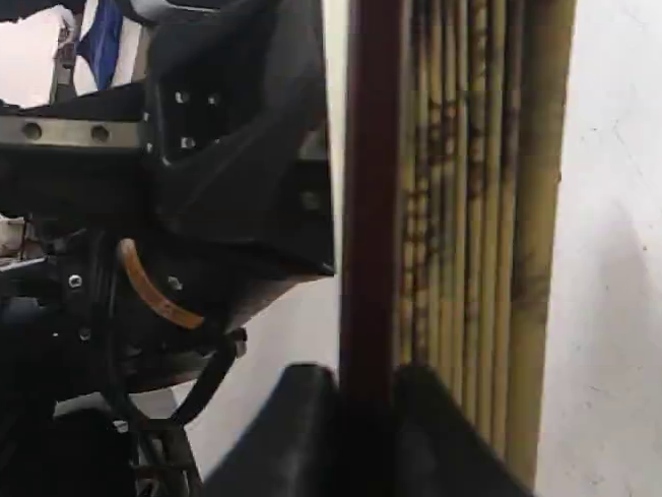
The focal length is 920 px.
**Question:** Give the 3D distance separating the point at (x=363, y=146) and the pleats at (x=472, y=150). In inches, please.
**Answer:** about 1.2 inches

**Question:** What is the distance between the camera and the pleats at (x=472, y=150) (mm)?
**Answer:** about 126 millimeters

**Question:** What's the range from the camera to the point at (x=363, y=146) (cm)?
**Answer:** about 10.1 centimeters

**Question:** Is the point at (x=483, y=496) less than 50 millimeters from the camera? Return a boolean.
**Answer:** false

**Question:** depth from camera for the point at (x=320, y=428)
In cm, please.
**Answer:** about 10.1 centimeters

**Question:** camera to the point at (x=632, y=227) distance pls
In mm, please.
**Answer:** about 296 millimeters

